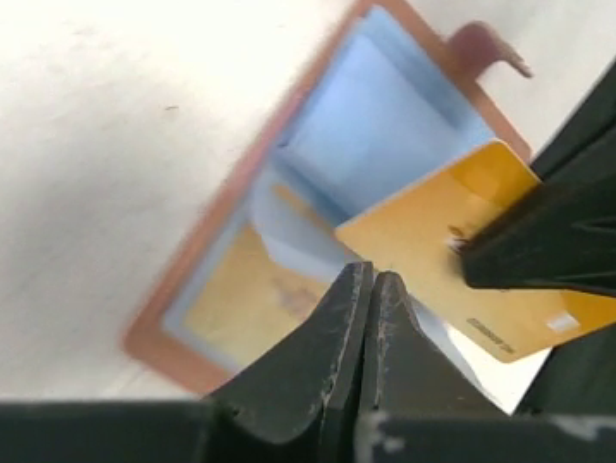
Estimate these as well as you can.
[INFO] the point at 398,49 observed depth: 250 millimetres
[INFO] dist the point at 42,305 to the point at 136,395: 38 millimetres
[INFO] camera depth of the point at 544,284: 176 millimetres
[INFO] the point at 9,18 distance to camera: 189 millimetres
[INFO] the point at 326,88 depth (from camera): 234 millimetres
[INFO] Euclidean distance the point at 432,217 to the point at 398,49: 98 millimetres
